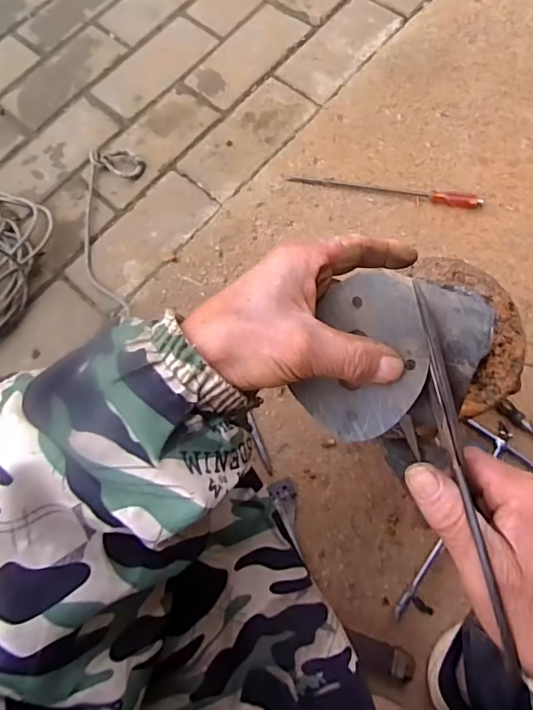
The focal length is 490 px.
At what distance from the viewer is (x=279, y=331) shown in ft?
0.84

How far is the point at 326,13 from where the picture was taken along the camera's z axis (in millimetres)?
1033

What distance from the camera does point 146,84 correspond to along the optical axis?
3.434ft

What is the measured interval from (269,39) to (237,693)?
1167 mm

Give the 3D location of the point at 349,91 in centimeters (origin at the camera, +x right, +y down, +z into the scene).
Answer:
(17.9, -56.9, 97.2)

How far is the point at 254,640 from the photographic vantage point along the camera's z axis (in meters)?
0.42

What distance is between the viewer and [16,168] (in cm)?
104.1

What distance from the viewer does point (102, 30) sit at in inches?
43.22

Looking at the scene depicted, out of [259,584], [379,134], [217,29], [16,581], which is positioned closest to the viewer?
[16,581]

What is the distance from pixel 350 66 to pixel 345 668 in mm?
1052

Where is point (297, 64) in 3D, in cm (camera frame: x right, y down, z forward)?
(6.9, -65.5, 101.1)

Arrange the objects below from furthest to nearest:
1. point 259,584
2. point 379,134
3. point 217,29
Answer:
point 217,29 > point 379,134 > point 259,584

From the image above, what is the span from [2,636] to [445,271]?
1.344 ft

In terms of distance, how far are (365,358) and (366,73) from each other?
3.126 feet

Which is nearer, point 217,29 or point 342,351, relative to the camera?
point 342,351

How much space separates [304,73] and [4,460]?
3.378 feet

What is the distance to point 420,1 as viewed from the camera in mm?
1006

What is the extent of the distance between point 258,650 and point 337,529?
41.5cm

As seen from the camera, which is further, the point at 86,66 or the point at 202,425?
the point at 86,66

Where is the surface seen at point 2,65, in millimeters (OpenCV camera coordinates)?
(-622, -687, 1101)

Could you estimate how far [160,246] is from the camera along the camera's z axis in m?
0.96

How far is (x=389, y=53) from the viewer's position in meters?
0.98

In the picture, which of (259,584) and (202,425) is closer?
(202,425)
